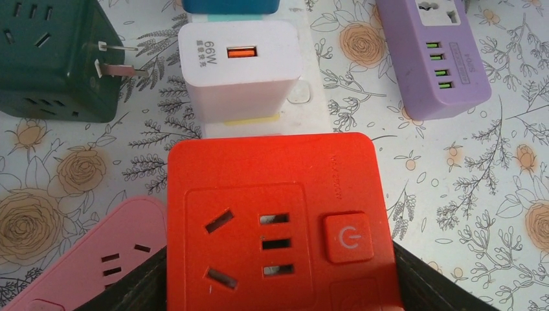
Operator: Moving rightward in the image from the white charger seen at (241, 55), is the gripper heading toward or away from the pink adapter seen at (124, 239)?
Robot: Away from
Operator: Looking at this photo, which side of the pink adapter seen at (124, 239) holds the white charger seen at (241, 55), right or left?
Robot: Right
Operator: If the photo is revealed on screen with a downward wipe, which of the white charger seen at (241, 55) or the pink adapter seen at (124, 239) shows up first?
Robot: The white charger
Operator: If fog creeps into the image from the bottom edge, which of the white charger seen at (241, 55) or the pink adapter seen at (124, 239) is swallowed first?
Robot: The pink adapter
